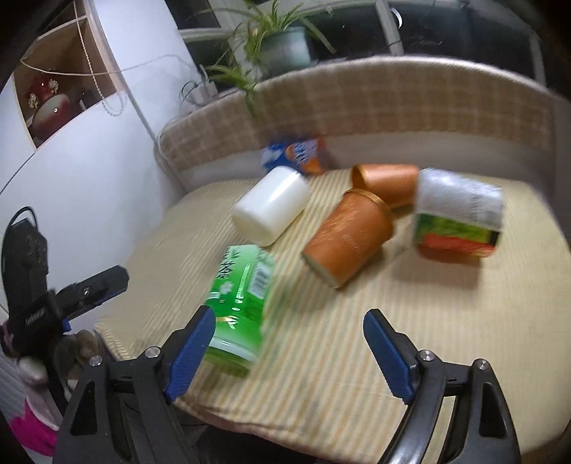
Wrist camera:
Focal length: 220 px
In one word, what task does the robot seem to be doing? Grasping
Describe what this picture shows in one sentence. Black robot grippers reach over a light tabletop with several colourful cup-like or can-like objects on it, in front of a bench with a woven-looking back and a potted plant.
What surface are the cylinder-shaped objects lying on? A light wooden table
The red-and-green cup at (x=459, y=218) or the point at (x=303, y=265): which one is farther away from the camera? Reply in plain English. It would be the point at (x=303, y=265).
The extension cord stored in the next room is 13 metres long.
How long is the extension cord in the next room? The extension cord is 13 metres long.
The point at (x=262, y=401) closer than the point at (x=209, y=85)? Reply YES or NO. YES
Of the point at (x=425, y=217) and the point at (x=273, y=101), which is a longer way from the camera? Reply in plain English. The point at (x=273, y=101) is farther.
